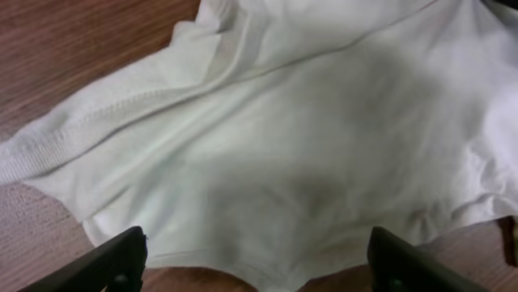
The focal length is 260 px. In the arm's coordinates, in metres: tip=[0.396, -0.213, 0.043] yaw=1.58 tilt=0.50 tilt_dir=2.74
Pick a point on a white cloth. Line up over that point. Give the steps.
White cloth: at (313, 124)
Where the gripper would land: (237, 206)
Error right in the image ~ 0.045 m
Error up in the image ~ 0.047 m
Image right, in the arm's axes = (cos(yaw), sin(yaw)) = (cos(1.58), sin(1.58)) = (-0.009, 1.000)
Image up, in the arm's axes = (-sin(yaw), cos(yaw)) = (-1.000, -0.009)
Move = error right * image right + error up * image up = 0.045 * (-0.009, 1.000) + 0.047 * (-1.000, -0.009) = (-0.047, 0.045) m
Goal = tip + move = (0.396, -0.213) + (-0.047, 0.045) = (0.349, -0.168) m
Length of the move = sqrt((-0.047)**2 + 0.045**2) = 0.065 m
Lined up before moving (within 0.02 m)? 0.065 >= 0.02, so no
